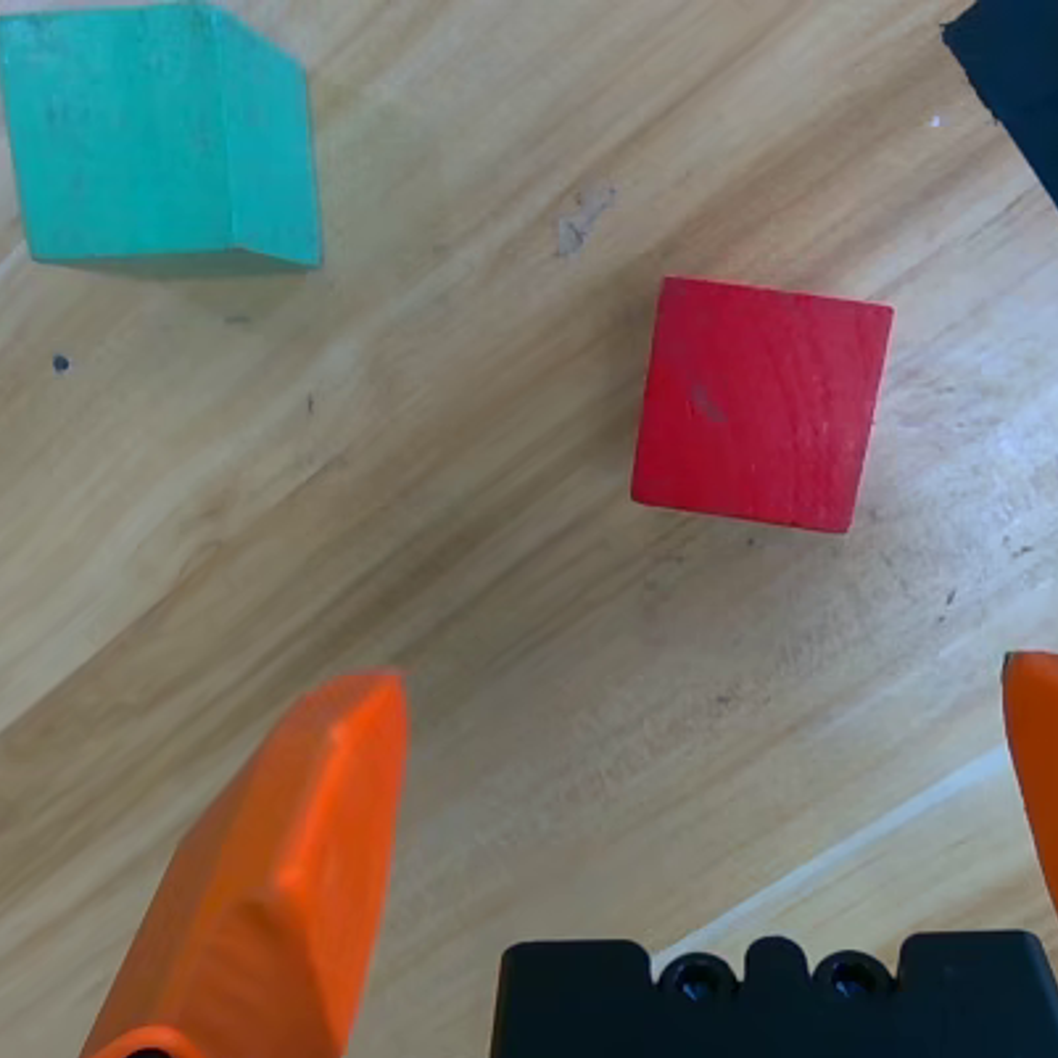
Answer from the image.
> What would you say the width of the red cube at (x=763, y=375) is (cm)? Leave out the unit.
3.9
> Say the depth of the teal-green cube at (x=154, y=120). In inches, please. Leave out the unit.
7.0
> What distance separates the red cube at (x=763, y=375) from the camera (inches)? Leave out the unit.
7.1
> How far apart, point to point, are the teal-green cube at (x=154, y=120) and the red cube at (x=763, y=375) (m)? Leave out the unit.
0.114
